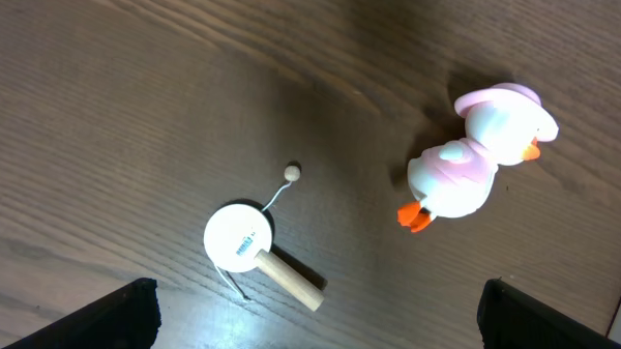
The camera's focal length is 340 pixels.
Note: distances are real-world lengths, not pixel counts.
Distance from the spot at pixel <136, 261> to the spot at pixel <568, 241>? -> 34.5 cm
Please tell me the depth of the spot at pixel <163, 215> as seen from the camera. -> 25.6 cm
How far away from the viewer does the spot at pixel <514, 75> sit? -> 27.2 cm
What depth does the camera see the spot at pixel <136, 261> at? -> 25.5 cm
